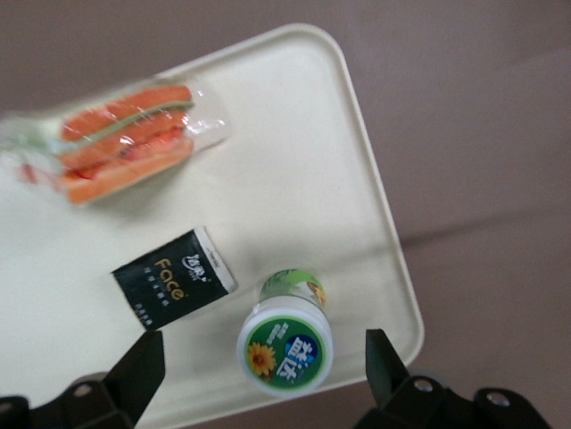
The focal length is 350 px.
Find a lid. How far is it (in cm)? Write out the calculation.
Pixel: (284, 348)
Endpoints: (284, 297), (284, 396)
Apparent size = 396 - 297 = 99 px
Actual size ≈ 5.6 cm
Depth = focal length · actual size / apparent size = 350 · 5.6 / 99 = 19.8 cm
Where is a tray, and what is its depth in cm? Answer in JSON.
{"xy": [284, 196], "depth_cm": 26.4}
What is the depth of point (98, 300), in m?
0.285
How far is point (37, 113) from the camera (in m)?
0.270
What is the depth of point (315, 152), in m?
0.258
